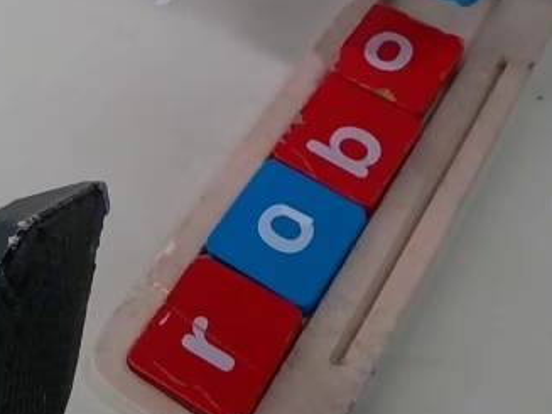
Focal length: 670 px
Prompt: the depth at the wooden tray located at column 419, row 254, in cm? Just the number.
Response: 17

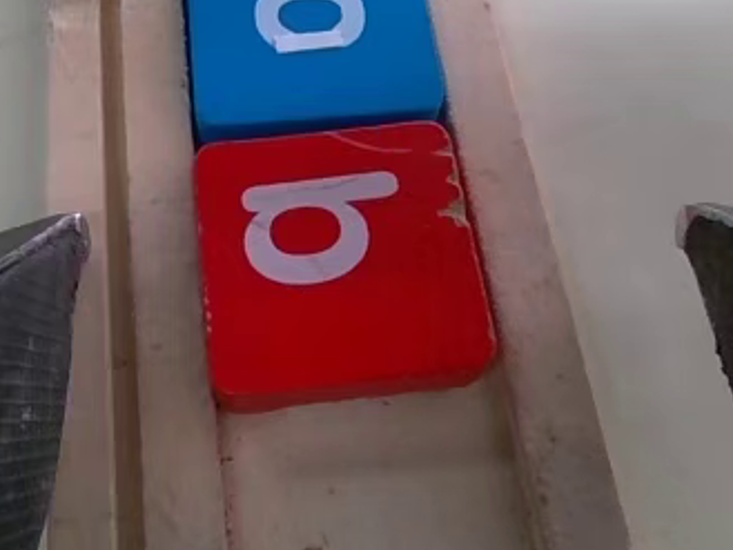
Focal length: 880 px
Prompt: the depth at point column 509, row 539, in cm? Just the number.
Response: 10

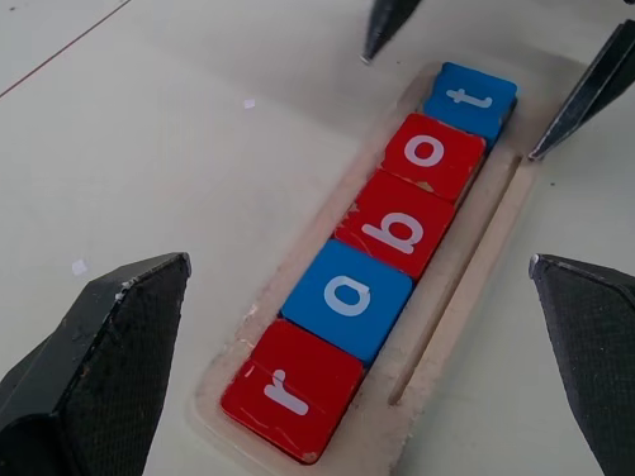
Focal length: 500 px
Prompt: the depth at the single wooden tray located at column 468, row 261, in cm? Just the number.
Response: 17

